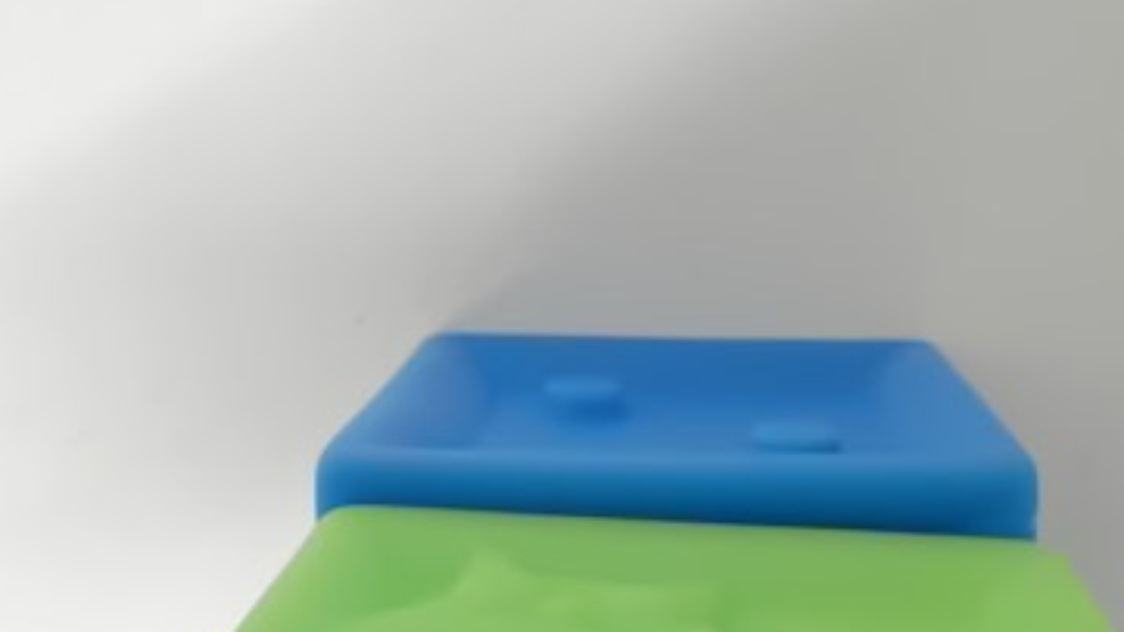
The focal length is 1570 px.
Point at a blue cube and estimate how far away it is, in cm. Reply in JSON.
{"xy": [521, 421], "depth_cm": 12.9}
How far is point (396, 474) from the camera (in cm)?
11.6
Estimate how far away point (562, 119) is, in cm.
15.7
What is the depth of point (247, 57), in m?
0.15
